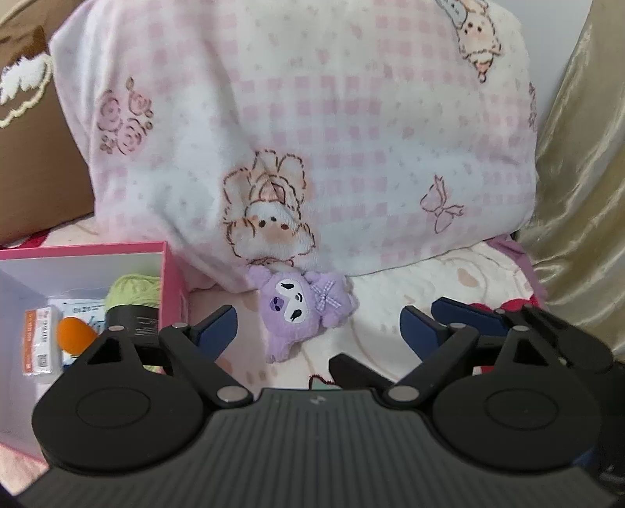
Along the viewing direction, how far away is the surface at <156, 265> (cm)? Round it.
25
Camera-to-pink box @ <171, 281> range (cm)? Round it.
23
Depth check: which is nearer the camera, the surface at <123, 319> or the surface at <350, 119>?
surface at <123, 319>
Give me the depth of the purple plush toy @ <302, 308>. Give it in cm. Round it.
29
